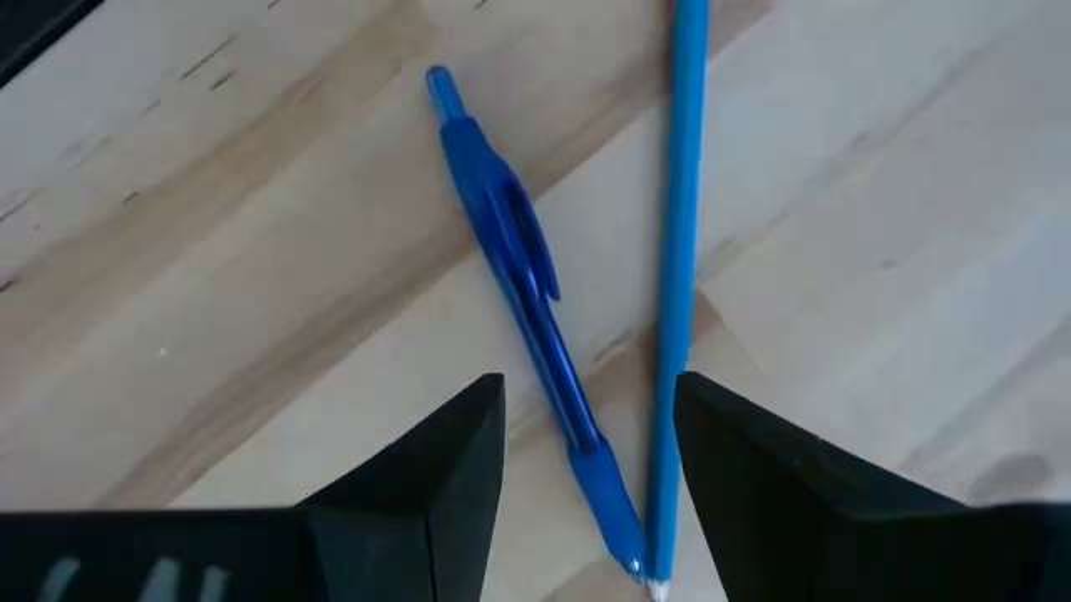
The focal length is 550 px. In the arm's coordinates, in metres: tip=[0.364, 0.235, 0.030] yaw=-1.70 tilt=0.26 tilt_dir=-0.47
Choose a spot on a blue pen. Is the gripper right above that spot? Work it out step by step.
Blue pen: at (532, 310)
Where the gripper would land: (576, 359)
Gap right in the image: about -0.012 m
Gap up in the image: about 0.014 m
Image right, in the arm's axes = (cos(yaw), sin(yaw)) = (cos(-1.70), sin(-1.70)) = (-0.129, -0.992)
Image up, in the arm's axes = (-sin(yaw), cos(yaw)) = (0.992, -0.129)
Move = gap right * image right + gap up * image up = -0.012 * (-0.129, -0.992) + 0.014 * (0.992, -0.129) = (0.015, 0.010) m
Goal = tip + move = (0.364, 0.235) + (0.015, 0.010) = (0.379, 0.245) m
Distance to move = sqrt(0.015^2 + 0.010^2) = 0.018 m
Lined up (within 0.02 m)? 0.018 < 0.02, so yes
